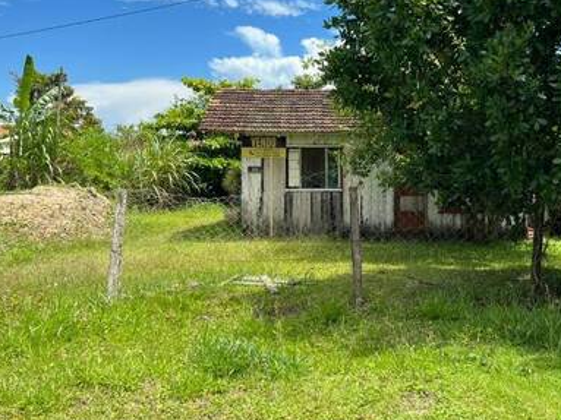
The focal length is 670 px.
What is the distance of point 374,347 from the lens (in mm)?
5903

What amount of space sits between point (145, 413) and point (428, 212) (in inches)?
450

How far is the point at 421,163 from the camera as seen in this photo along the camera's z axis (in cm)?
744

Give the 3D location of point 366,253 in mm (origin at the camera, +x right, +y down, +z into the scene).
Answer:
(1625, 817, 12499)

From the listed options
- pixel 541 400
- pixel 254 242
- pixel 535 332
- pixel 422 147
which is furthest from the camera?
pixel 254 242

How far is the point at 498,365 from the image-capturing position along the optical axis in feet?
17.4

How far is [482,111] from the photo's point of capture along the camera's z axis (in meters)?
6.74

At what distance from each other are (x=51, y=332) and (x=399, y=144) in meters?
4.08

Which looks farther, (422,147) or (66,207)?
(66,207)

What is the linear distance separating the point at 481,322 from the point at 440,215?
9050 millimetres

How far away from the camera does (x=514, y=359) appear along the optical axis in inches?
213

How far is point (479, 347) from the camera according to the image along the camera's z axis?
225 inches

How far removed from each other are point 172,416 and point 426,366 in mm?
1998

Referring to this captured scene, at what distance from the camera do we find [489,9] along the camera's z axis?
6411 mm

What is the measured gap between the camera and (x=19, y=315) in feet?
21.9

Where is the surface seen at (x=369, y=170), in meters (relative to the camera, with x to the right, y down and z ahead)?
(1.80, -0.80, 13.29)

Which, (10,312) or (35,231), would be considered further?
(35,231)

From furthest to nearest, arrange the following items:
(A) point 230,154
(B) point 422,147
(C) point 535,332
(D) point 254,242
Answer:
(A) point 230,154 → (D) point 254,242 → (B) point 422,147 → (C) point 535,332

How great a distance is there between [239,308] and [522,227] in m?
8.42

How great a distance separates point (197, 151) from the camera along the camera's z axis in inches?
922

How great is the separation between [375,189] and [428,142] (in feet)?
27.0

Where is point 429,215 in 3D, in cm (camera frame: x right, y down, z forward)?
(346, 14, 1528)

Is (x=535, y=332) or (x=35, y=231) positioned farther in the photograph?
(x=35, y=231)
